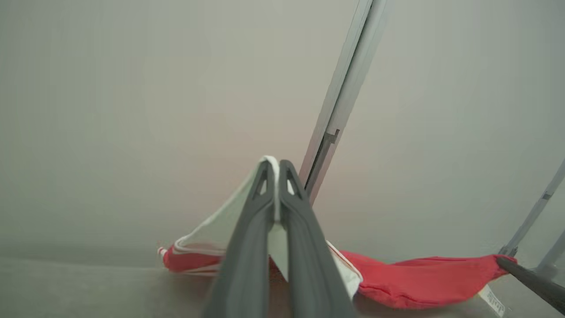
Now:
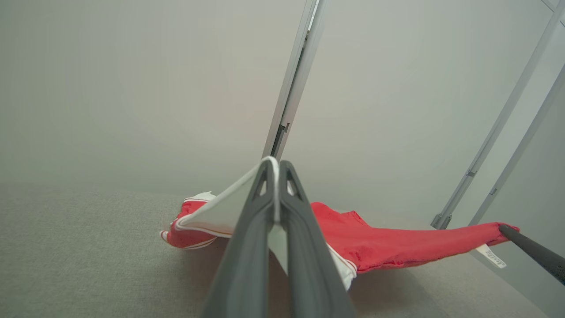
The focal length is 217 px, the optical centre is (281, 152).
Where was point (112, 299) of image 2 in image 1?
out of view
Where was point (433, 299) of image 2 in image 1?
out of view
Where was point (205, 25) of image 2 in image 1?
out of view
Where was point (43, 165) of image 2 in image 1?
out of view
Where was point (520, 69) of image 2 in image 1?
out of view
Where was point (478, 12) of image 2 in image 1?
out of view
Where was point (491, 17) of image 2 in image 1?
out of view
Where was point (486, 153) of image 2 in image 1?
out of view
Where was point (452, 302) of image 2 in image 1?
out of view
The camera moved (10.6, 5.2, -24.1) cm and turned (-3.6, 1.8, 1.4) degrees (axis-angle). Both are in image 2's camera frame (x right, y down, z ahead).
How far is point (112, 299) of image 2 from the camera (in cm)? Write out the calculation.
In image 1: out of view, so can't triangulate
Estimated depth ≈ 22.1 cm
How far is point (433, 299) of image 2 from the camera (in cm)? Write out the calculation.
In image 1: out of view, so can't triangulate
Estimated depth ≈ 33.8 cm
